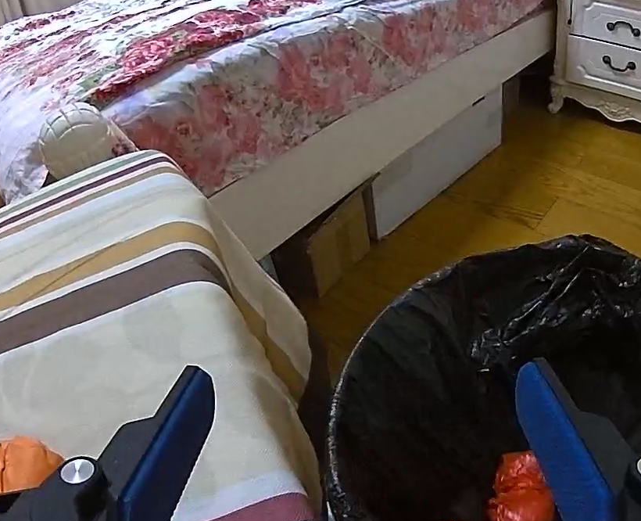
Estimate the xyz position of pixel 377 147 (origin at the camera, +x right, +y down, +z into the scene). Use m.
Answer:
(0.116, -0.234, 0.974)

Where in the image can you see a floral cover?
[280, 37]

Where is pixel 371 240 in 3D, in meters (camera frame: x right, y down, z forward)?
(0.126, -0.049, 1.177)

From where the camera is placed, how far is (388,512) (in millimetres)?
238

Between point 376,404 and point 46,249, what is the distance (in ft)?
0.753

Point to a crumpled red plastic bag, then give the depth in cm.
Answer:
(518, 494), 27.3 cm

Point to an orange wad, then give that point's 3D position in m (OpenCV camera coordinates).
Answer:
(22,463), at (-0.113, 0.075, 0.142)

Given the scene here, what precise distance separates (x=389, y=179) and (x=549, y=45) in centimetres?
97.6

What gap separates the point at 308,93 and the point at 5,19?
2.349 metres

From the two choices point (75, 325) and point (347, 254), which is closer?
point (75, 325)

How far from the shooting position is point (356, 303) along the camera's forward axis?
1055 millimetres

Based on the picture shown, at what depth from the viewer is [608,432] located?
7.7 centimetres

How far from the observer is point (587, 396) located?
0.972ft

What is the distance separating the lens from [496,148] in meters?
1.464

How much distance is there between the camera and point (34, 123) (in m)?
0.546

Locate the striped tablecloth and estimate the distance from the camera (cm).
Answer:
[84,287], 24.2 cm

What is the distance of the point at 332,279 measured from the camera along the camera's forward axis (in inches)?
42.83

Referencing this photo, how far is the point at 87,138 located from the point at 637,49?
5.265 feet

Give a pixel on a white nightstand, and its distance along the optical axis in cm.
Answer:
(632, 52), 124.7 cm

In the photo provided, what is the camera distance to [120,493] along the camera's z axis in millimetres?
71

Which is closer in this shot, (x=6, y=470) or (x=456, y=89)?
(x=6, y=470)

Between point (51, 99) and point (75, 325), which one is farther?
point (51, 99)
